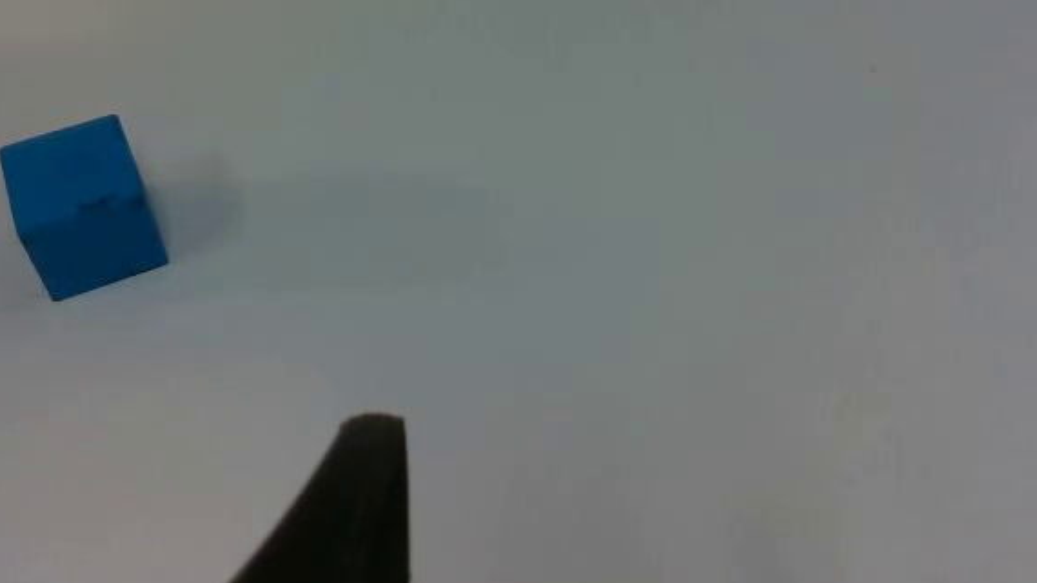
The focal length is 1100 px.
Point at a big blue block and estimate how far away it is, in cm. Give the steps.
Position in the image: (82, 204)
Edges: (54, 131), (106, 286)
Apparent size = √((106 - 54)² + (286 - 131)²) = 163 px
Actual size ≈ 6.8 cm
Distance from the camera = focal length · actual size / apparent size = 1100 · 6.8 / 163 = 45.9 cm
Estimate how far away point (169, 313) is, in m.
0.46
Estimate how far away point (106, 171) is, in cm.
44.6
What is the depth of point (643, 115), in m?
0.53
